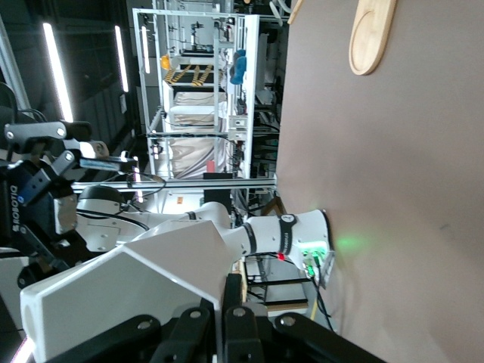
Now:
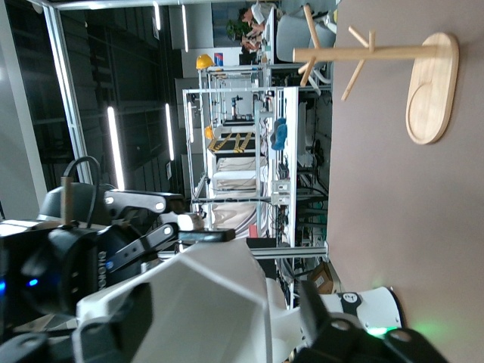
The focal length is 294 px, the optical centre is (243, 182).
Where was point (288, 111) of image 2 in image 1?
[248, 42]
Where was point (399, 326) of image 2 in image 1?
[326, 240]
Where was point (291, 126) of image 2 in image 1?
[251, 59]
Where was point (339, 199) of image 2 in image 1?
[288, 132]
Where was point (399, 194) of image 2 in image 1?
[338, 125]
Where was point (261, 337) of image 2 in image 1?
moved
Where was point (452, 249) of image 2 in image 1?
[372, 172]
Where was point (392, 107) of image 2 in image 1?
[339, 38]
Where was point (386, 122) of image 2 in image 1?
[334, 54]
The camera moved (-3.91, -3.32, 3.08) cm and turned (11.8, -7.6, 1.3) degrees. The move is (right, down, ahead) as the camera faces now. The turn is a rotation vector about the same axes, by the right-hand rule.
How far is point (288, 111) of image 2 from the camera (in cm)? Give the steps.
In image 1: (248, 42)
Lens distortion: small
Without the rotation = (248, 42) rotated by (-11.8, 7.6, -1.3) degrees = (283, 109)
Parallax in x = 283 - 288 = -5 px, too small to triangulate
Depth by eye ≈ 262.3 cm
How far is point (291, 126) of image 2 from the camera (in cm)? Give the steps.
In image 1: (251, 59)
Lens distortion: small
Without the rotation = (251, 59) rotated by (-11.8, 7.6, -1.3) degrees = (287, 124)
Parallax in x = 287 - 291 = -4 px, too small to triangulate
Depth by eye ≈ 255.3 cm
